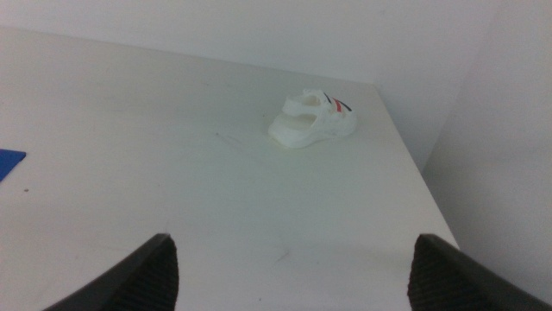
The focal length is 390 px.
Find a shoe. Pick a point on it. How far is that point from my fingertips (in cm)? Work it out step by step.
Where the fingertips would meet: pixel (297, 258), depth ≈ 11.9 cm
Shoe: pixel (312, 120), depth ≈ 48.0 cm
Ahead = object depth - fingertip depth = 48.0 - 11.9 = 36.1 cm
Right of the fingertips ≈ 3.8 cm
Down from the fingertips ≈ -7.4 cm
Straight-line distance = sqrt(ahead^2 + right^2 + down^2) = sqrt(36.1^2 + 3.8^2 + (-7.4)^2) = 37.0 cm
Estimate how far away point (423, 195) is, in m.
0.417
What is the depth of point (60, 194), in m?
0.330
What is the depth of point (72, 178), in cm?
34.9
